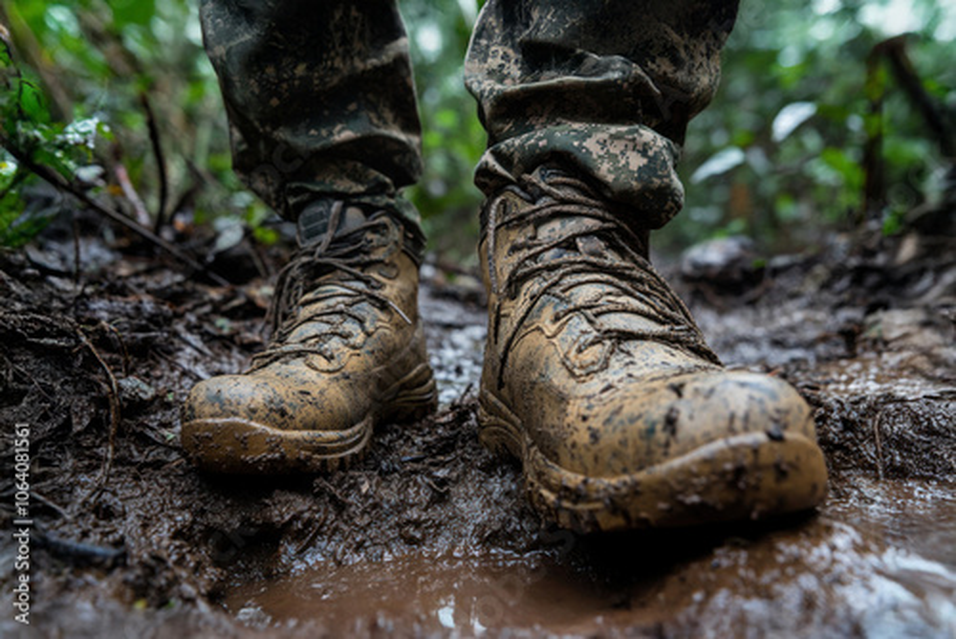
Question: Compute the norm of the vector from the boot sole @ (x=670, y=481) to the twig @ (x=111, y=419).
A. 25 centimeters B. 38 centimeters C. 56 centimeters
Answer: B.

Question: Is the boot sole @ (x=670, y=481) or the twig @ (x=111, y=419) the nearer one?
A. the twig B. the boot sole
Answer: B.

